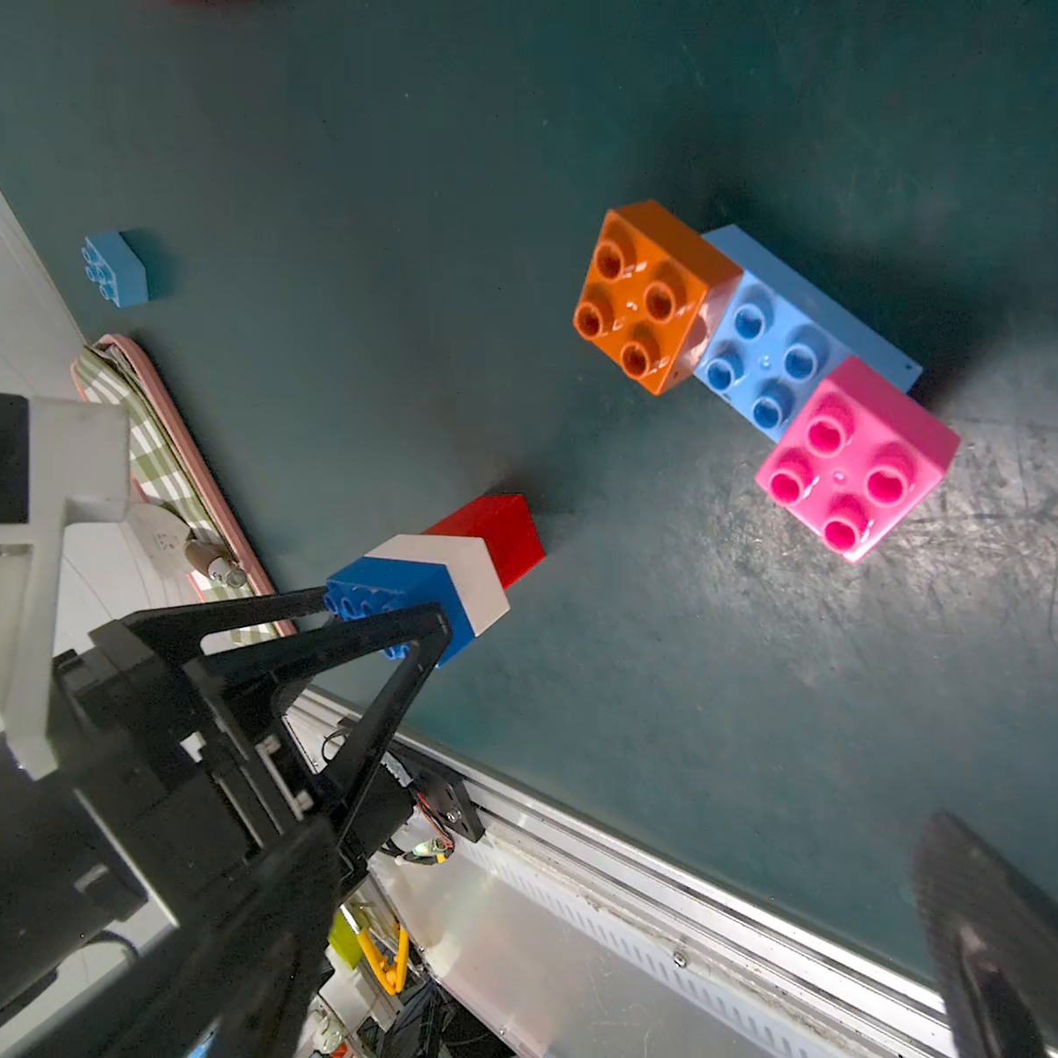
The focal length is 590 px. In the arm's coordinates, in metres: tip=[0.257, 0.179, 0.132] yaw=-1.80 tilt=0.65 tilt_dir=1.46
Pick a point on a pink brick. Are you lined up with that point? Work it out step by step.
Pink brick: pixel (855, 456)
Where the gripper would land if lowered straight down: (857, 519)
Offset right in the picture ≈ 0.004 m
Offset up in the picture ≈ 0.036 m
Picture right, in the arm's axes = (cos(yaw), sin(yaw)) = (cos(-1.80), sin(-1.80)) = (-0.227, -0.974)
Picture up, in the arm's axes = (-sin(yaw), cos(yaw)) = (0.974, -0.227)
Move = offset right × picture right + offset up × picture up = 0.004 × (-0.227, -0.974) + 0.036 × (0.974, -0.227) = (0.034, -0.012) m
Target = tip + move = (0.257, 0.179) + (0.034, -0.012) = (0.291, 0.167) m
Length of the move = √(0.034² + (-0.012)²) = 0.036 m
Lined up (within 0.02 m)? 0.036 ≥ 0.02, so no
